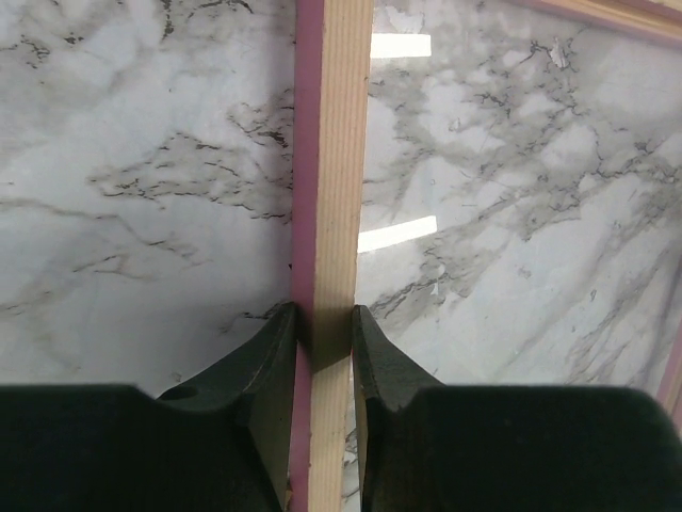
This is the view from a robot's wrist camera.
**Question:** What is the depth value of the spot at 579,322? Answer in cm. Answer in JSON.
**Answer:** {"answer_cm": 26.5}

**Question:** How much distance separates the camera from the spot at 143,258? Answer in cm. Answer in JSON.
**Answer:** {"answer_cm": 12.2}

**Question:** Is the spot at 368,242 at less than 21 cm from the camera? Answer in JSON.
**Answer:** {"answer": true}

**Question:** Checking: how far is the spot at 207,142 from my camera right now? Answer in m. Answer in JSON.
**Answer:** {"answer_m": 0.122}

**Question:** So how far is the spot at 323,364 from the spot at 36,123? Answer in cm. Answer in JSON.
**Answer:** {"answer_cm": 10.5}

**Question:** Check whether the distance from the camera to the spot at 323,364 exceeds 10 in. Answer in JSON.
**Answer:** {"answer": false}

